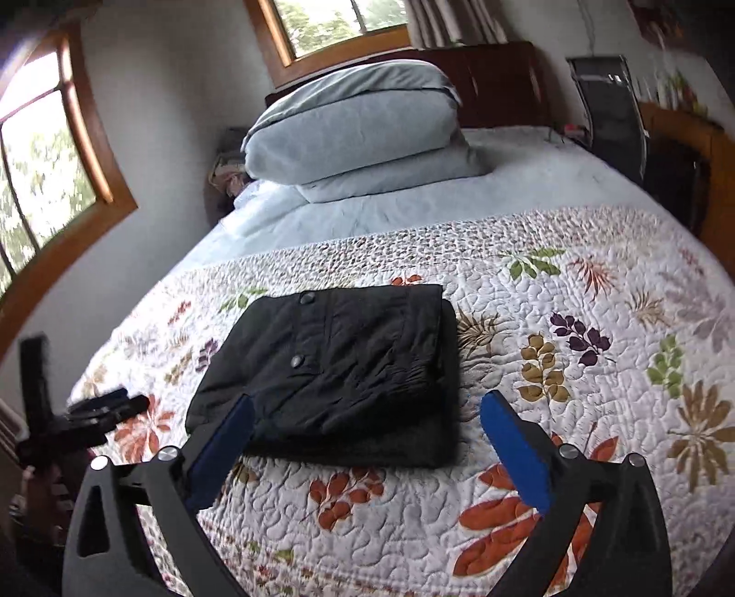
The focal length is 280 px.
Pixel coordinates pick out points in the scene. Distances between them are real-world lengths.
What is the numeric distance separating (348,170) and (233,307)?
63.5cm

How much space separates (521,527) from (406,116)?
1.02m

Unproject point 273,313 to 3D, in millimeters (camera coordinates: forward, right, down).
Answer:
(369, -129, 3)

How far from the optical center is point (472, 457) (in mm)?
225

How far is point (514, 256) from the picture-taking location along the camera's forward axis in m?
0.42

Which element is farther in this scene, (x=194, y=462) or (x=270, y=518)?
(x=270, y=518)

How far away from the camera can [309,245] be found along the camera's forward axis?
2.338 feet

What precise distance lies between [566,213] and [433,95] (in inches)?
24.13

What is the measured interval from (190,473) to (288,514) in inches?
8.85

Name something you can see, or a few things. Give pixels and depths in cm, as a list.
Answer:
- pillows (359, 133): 81.9 cm

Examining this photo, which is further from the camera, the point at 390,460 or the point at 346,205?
the point at 346,205

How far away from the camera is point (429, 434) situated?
0.725 ft

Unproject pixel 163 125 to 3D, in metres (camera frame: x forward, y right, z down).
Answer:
(1.302, -1.492, -1.360)

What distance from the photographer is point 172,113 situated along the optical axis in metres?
1.35

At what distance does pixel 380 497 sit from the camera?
0.22 metres

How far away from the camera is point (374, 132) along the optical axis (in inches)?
31.77

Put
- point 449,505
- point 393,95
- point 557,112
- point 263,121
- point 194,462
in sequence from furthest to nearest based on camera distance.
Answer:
point 557,112 > point 263,121 > point 393,95 > point 449,505 > point 194,462

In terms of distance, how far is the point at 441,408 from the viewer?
23.0 cm
